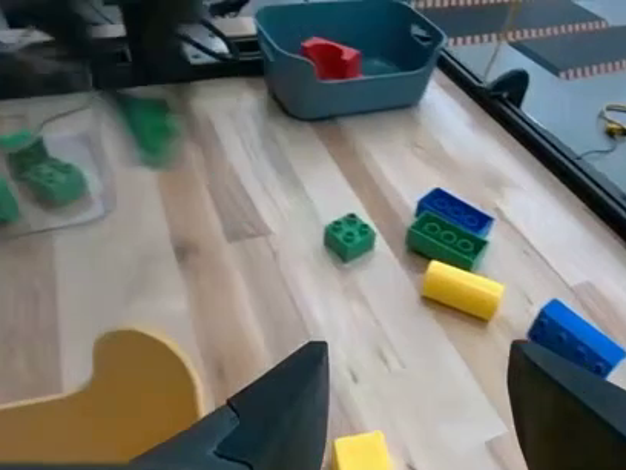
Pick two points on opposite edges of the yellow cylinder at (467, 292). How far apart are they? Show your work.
True size: about 5.9 cm
Endpoints: (425, 277), (498, 303)
Apparent size = sqrt((498 - 425)^2 + (303 - 277)^2) = 77 px
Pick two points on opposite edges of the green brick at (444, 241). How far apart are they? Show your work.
True size: about 6.6 cm
Endpoints: (412, 226), (479, 259)
Apparent size = sqrt((479 - 412)^2 + (259 - 226)^2) = 75 px
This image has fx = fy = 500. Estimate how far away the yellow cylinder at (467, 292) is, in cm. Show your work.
Depth = focal length * true size / apparent size = 500 * 5.9 / 77 = 38.3 cm
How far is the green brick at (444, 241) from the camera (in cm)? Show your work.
Depth = focal length * true size / apparent size = 500 * 6.6 / 75 = 44.0 cm
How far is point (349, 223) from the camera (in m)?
0.43
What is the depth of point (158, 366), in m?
0.22
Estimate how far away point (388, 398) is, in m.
0.34
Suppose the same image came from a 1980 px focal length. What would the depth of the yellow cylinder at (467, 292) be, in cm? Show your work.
Depth = focal length * true size / apparent size = 1980 * 5.9 / 77 = 151.7 cm
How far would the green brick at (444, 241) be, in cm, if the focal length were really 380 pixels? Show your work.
Depth = focal length * true size / apparent size = 380 * 6.6 / 75 = 33.4 cm
